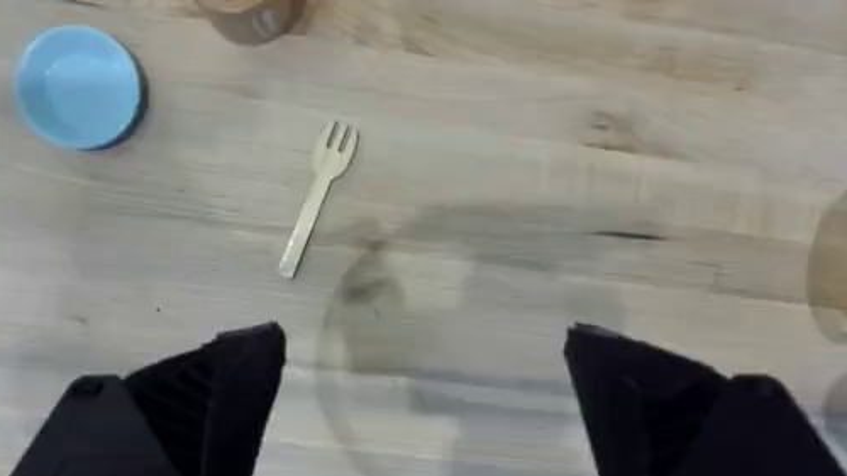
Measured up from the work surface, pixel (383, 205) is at 0.0 inches.
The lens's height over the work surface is 17.2 inches.
